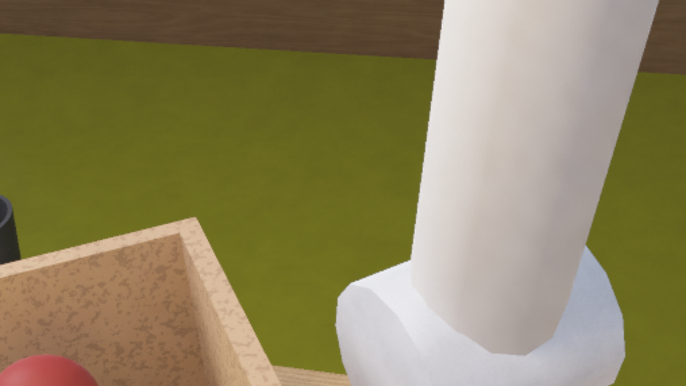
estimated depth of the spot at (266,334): 5.5 ft
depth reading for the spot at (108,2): 9.2 ft
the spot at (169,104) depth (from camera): 8.1 ft
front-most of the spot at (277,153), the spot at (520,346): the spot at (520,346)
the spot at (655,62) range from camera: 8.0 ft
